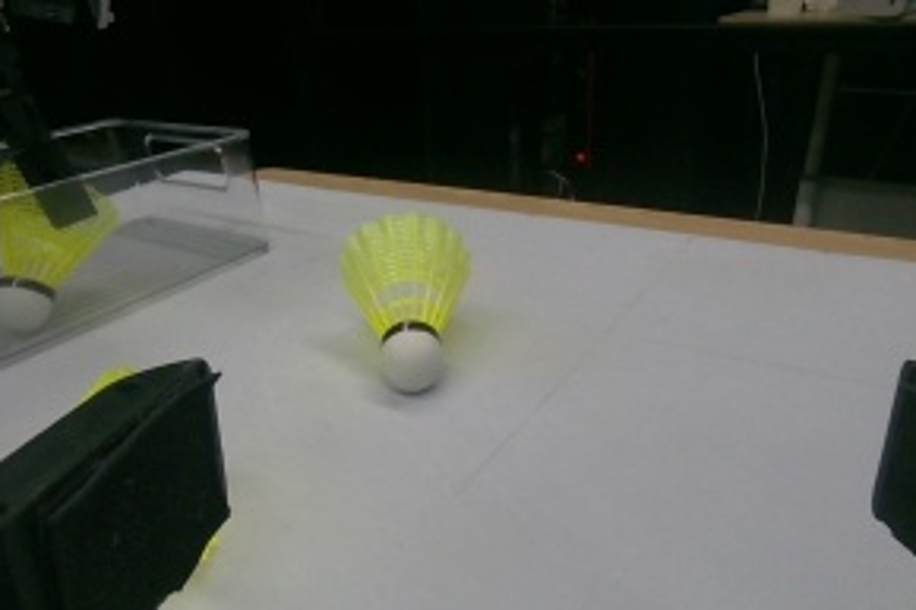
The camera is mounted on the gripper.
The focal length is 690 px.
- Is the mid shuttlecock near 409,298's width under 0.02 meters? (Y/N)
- N.
